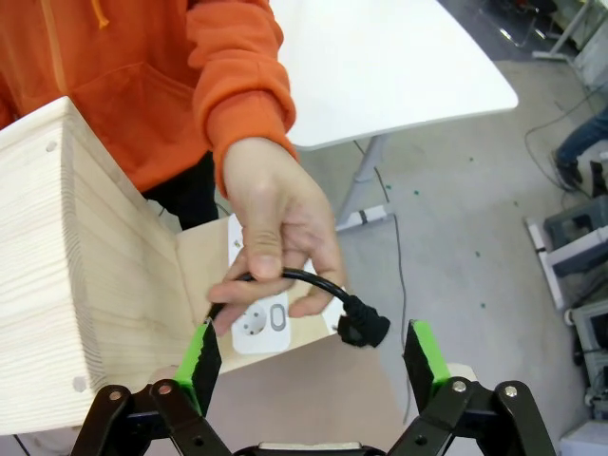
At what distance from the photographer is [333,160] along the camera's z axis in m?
1.60

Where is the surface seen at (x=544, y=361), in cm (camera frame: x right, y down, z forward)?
(119.4, 62.4, 133.6)

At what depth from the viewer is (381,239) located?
1.48 m

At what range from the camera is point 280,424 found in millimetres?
432

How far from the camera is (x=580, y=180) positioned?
5.464 ft

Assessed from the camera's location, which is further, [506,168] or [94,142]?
[506,168]

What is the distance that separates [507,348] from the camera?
4.432 ft

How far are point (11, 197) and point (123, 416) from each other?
167 millimetres

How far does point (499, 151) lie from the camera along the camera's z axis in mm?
1727

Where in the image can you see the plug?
[363, 328]

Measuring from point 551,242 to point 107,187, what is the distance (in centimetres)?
201.1

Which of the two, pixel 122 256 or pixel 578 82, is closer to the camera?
pixel 122 256

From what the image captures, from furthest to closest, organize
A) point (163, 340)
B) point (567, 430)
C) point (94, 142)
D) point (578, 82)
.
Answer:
1. point (578, 82)
2. point (567, 430)
3. point (163, 340)
4. point (94, 142)

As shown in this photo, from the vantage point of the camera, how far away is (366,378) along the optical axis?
0.46 m

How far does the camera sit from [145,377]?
0.655 ft

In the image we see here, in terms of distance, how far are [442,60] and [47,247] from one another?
84.0 centimetres

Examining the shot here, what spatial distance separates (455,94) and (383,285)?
912mm

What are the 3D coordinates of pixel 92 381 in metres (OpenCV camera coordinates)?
(-0.101, 0.070, 0.133)
